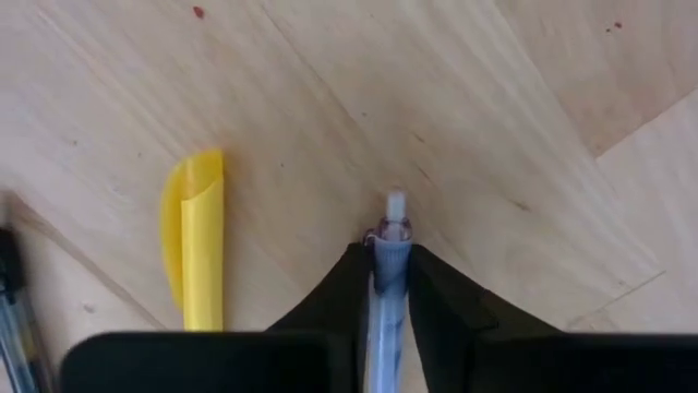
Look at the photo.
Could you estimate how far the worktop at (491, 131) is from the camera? About 79 mm.
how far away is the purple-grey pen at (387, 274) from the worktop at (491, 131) About 42 mm.
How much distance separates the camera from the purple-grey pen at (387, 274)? About 88 mm.
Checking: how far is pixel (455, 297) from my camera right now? About 70 mm.
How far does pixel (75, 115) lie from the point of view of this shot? About 76 mm.
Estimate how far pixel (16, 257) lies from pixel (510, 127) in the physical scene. About 125 mm.
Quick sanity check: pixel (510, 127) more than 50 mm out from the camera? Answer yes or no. Yes.
